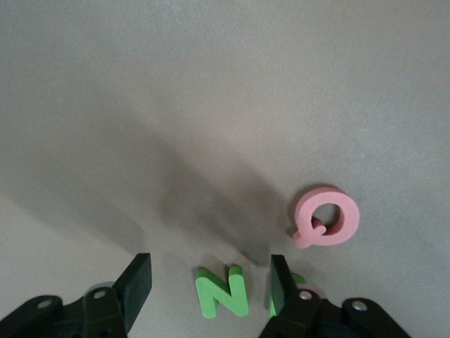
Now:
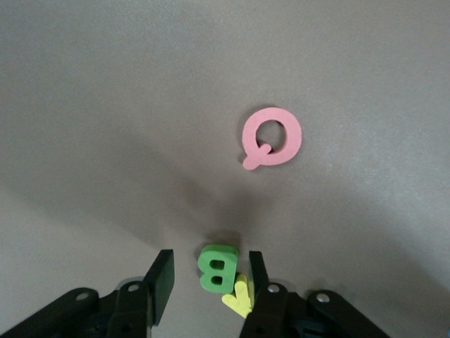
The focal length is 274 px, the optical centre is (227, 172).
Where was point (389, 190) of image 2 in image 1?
[440, 275]
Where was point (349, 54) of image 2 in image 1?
[418, 143]
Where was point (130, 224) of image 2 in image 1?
[168, 284]
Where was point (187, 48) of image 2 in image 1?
[248, 122]
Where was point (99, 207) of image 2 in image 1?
hidden
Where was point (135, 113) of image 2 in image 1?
[185, 180]
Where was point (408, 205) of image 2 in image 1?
out of view
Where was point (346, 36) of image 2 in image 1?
[419, 125]
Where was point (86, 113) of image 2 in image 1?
[133, 175]
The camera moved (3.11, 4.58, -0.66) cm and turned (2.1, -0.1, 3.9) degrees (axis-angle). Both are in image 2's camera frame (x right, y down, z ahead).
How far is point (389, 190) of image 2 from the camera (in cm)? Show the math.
Match in image 1: (440, 275)
Lens distortion: small
Without the rotation = (440, 275) rotated by (-2.1, 0.1, -3.9) degrees = (451, 272)
Parallax in y = 272 - 190 = 82 px
Pixels from centre = 272 - 172 = 100 px
Depth = (focal length × move down - pixels from centre × move ahead) / parallax = (274 × 4.58 - 100 × (-0.66)) / 82 = (1254.92 - (-66)) / 82 = 1320.92 / 82 = 16.1 cm
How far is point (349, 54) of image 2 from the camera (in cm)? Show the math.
Match in image 1: (418, 143)
Lens distortion: small
Without the rotation = (418, 143) rotated by (-2.1, 0.1, -3.9) degrees = (416, 140)
Parallax in y = 140 - 54 = 86 px
Pixels from centre = 140 - 172 = -32 px
Depth = (focal length × move down - pixels from centre × move ahead) / parallax = (274 × 4.58 - (-32) × (-0.66)) / 86 = (1254.92 - 21.12) / 86 = 1233.8 / 86 = 14.3 cm
